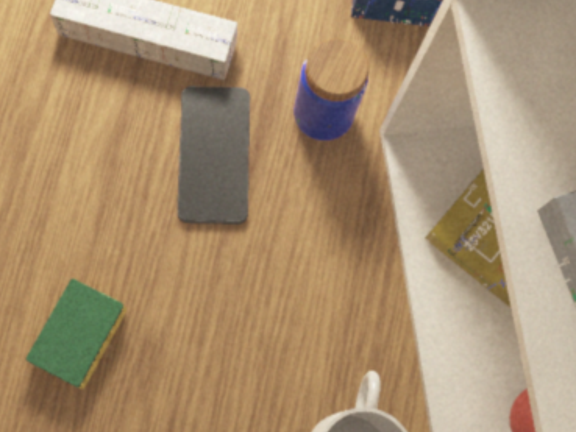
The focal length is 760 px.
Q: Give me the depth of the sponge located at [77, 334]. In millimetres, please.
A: The distance between the lens and the sponge located at [77, 334] is 713 mm.
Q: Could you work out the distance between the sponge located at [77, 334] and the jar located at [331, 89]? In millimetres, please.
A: A straight line from the sponge located at [77, 334] to the jar located at [331, 89] would be 333 mm long.
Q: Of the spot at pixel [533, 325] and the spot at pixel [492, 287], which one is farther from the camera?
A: As for the spot at pixel [492, 287] and the spot at pixel [533, 325], the farther away is the spot at pixel [492, 287].
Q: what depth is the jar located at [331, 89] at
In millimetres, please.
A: The jar located at [331, 89] sits 723 mm from the camera.
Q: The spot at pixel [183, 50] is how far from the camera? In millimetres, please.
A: The depth of the spot at pixel [183, 50] is 797 mm.
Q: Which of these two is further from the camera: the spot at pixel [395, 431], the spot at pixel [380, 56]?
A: Between the spot at pixel [395, 431] and the spot at pixel [380, 56], the one lying at greater depth is the spot at pixel [380, 56].
